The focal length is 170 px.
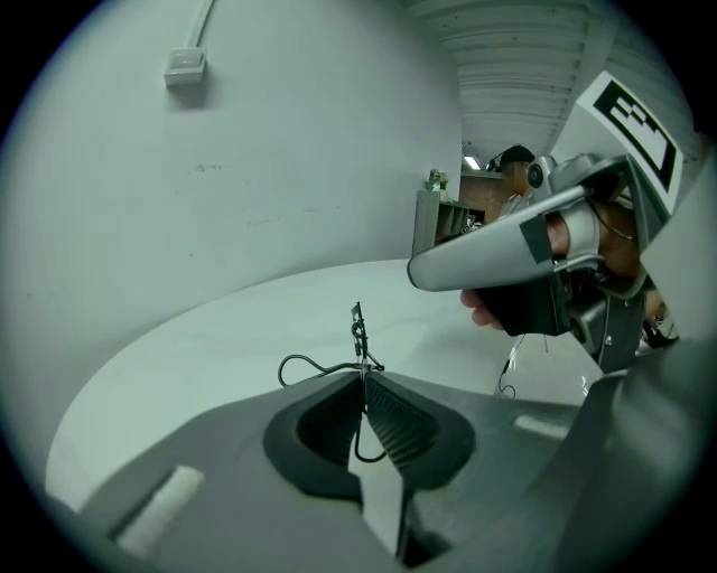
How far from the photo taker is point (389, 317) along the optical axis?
30.8cm

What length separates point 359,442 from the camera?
0.130 m

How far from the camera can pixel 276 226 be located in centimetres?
41.7

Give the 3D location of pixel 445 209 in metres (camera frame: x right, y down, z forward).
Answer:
(0.554, -0.521, 0.985)

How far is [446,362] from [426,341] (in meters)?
0.045

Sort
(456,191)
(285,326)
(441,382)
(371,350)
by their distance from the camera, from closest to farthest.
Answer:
1. (441,382)
2. (371,350)
3. (285,326)
4. (456,191)

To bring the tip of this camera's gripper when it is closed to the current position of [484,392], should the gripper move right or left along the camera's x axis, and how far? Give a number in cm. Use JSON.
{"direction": "right", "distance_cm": 14.7}

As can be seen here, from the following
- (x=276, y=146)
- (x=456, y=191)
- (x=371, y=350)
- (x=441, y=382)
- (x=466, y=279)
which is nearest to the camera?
(x=466, y=279)

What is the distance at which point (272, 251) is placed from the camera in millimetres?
433

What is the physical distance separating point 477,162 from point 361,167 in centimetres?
454.5

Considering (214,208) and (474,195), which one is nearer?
(214,208)

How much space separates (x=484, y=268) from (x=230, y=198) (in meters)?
0.480

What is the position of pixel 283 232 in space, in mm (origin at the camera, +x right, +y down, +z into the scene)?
(-217, -160, 438)

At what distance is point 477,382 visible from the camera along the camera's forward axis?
0.586 feet

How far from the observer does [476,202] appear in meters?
3.856

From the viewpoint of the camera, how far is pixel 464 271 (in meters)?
0.079

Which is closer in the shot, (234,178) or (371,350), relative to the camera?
(371,350)

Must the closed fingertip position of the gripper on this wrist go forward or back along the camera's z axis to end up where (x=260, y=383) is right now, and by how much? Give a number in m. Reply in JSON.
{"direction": "forward", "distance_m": 0.070}

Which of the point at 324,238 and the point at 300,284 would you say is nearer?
the point at 300,284

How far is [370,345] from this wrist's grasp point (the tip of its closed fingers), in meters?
0.141

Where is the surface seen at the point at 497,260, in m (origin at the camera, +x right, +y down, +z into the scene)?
(0.062, -0.013, 0.064)

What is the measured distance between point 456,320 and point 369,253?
50.8 cm

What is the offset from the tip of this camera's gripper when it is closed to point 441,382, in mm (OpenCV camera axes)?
(94, 66, 76)

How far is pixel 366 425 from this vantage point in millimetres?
147

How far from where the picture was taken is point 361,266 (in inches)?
21.13

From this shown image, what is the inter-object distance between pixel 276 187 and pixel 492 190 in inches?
210.34

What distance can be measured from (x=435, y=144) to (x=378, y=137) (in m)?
0.608
